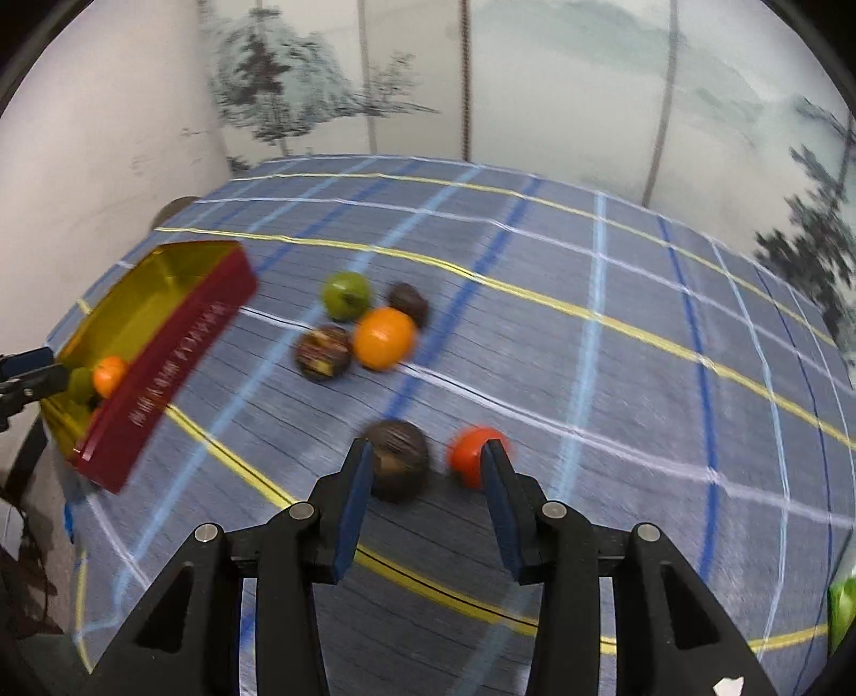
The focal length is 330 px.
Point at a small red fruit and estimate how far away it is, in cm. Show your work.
Location: (471, 455)
Endpoints: (458, 476), (492, 427)
Size in the image = sqrt((492 - 458)**2 + (476 - 427)**2) = 60 px
True size ~ 2.8 cm
Distance = focal length * true size / size in the image = 330 * 2.8 / 60 = 15.4 cm
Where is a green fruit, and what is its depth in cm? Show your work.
Location: (346, 295)
Endpoints: (320, 296), (373, 296)
Size in the image = 373 - 320 = 53 px
True size ~ 3.8 cm
Distance = focal length * true size / size in the image = 330 * 3.8 / 53 = 23.7 cm
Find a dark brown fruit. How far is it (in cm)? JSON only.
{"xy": [399, 461], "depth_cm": 14.5}
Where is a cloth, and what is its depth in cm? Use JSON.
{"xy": [589, 375], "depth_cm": 19.9}
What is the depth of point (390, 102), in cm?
83.2
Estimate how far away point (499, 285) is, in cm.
26.0
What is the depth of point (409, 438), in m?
0.149
